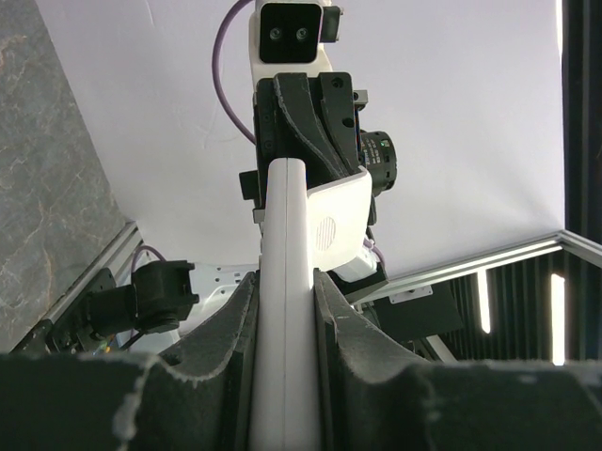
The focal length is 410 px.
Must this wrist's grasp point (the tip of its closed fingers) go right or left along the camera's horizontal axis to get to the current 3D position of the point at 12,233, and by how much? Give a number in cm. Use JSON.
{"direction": "left", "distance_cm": 31.8}

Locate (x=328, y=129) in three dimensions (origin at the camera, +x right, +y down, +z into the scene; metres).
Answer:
(0.016, -0.058, 0.243)

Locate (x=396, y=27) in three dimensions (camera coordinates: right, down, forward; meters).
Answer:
(0.178, -0.370, 0.757)

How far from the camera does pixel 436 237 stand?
36.12 inches

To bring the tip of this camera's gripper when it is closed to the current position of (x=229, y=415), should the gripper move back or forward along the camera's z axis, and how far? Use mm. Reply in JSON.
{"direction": "back", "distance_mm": 90}

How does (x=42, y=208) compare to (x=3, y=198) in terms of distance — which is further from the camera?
(x=42, y=208)

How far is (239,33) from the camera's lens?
2.376 ft

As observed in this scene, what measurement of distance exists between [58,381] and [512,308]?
13.665 feet

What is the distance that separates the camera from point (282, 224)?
13.9cm

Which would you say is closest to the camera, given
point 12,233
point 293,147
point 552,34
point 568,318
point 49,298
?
point 293,147

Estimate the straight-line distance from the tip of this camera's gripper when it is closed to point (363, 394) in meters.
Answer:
0.10

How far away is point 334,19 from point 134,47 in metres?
0.56

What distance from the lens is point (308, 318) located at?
109mm

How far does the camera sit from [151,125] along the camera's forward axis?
2.480 ft

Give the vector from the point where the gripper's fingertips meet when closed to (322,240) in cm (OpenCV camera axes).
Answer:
(1.5, -1.3, 3.7)

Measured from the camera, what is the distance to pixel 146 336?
2.248ft

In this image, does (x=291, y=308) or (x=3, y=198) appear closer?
(x=291, y=308)

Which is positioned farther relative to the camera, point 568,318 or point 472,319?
point 472,319

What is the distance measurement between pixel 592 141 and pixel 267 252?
2.72 metres

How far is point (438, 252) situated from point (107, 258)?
0.69 metres

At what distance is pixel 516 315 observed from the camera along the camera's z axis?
142.13 inches

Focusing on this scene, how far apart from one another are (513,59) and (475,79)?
0.269ft

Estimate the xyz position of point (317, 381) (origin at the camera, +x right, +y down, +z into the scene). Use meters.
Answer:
(0.004, 0.037, 0.096)

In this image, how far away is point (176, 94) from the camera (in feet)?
2.44

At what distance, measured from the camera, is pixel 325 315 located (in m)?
0.10

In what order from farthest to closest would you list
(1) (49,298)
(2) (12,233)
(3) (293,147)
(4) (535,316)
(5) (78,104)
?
(4) (535,316) → (5) (78,104) → (1) (49,298) → (2) (12,233) → (3) (293,147)

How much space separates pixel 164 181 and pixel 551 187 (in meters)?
0.84
